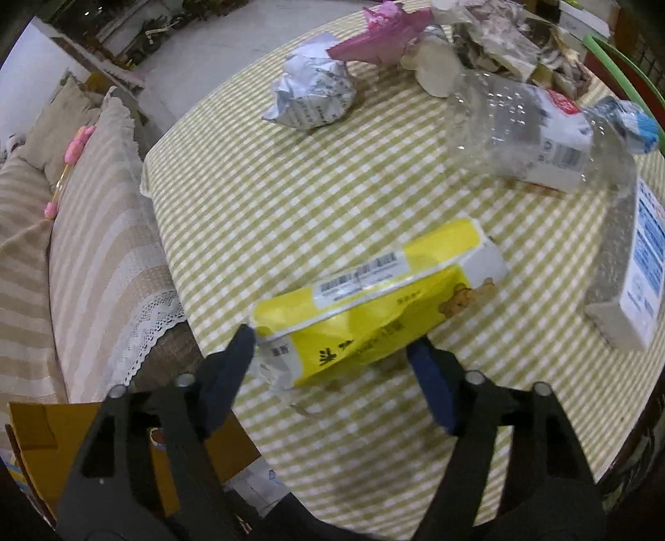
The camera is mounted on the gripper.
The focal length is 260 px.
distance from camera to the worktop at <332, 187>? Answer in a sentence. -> I'd estimate 6 inches.
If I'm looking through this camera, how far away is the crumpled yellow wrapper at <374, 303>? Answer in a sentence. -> Its depth is about 4 inches.
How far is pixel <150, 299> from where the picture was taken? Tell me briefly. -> Close to 9 inches.
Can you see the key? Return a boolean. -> False
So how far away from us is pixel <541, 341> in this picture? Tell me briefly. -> Approximately 4 inches.
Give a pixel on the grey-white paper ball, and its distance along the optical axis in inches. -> <312, 99>, 5 inches
